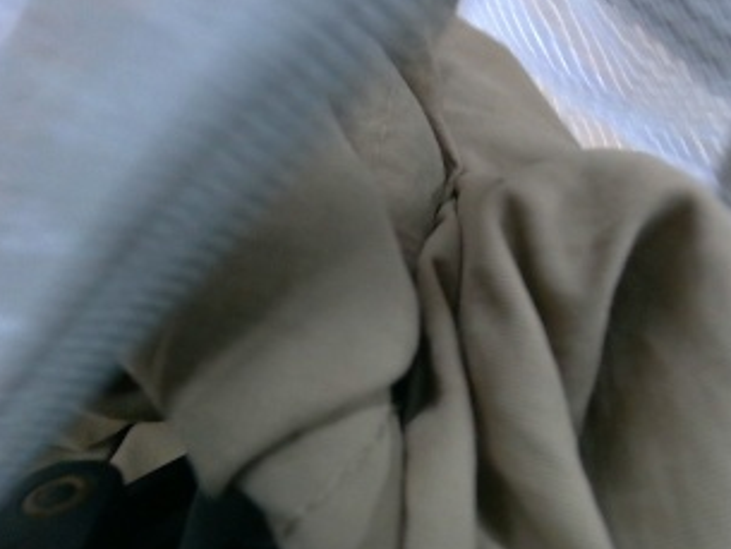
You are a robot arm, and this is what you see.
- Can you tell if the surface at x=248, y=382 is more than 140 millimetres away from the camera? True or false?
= false
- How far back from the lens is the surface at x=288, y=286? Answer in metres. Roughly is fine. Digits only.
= 0.07
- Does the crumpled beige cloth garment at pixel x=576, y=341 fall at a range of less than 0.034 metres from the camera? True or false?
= false
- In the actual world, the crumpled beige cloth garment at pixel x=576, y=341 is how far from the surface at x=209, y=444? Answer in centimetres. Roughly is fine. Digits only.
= 5
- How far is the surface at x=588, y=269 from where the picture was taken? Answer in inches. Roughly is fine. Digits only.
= 3
